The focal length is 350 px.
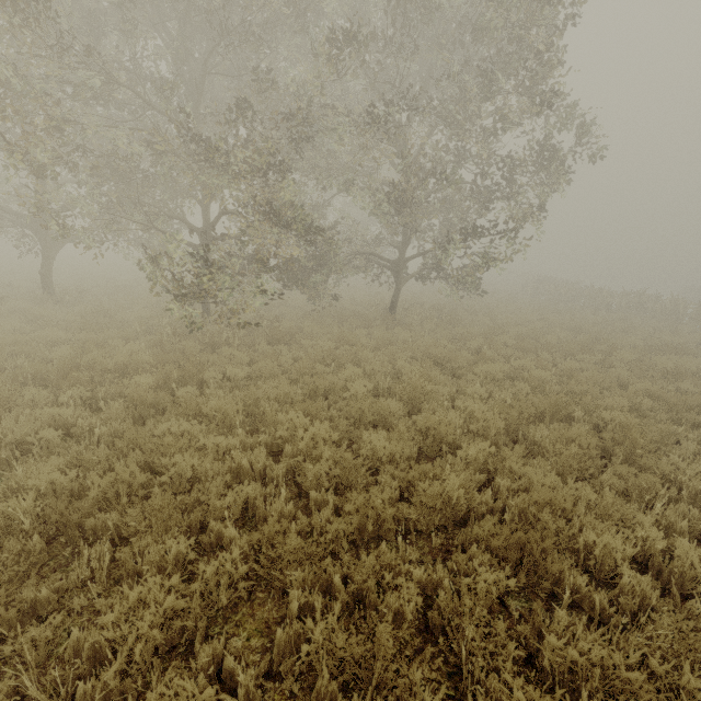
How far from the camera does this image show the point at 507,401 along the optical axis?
7.39 meters

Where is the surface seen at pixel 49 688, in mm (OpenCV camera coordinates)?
(-2009, 2258, 2342)

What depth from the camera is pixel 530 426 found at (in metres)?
6.49

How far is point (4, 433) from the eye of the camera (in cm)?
503

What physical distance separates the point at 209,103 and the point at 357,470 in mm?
13367

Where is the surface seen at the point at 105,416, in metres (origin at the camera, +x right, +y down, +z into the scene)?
(-3.95, 1.07, 5.66)

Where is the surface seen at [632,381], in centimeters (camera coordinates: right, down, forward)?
(761, 84, 946)

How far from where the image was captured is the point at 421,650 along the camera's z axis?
301 centimetres

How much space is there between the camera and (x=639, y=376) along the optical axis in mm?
10000

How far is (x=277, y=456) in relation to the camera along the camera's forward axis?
556 centimetres

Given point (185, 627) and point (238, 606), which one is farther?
point (238, 606)

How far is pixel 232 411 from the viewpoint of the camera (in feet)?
18.8

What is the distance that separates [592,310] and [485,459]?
21060 mm

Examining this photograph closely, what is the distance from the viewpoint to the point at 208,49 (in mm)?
10500

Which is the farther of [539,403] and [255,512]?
[539,403]

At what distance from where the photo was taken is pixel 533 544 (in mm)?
3434

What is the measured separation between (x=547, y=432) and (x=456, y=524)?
303 cm

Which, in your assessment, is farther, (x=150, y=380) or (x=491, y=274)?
(x=491, y=274)

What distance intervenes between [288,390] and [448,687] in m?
4.89

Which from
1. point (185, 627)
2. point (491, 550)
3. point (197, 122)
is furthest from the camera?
point (197, 122)

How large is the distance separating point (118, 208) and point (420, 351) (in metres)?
10.8

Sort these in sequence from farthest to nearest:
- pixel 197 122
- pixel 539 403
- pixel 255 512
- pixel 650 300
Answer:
pixel 650 300 → pixel 197 122 → pixel 539 403 → pixel 255 512
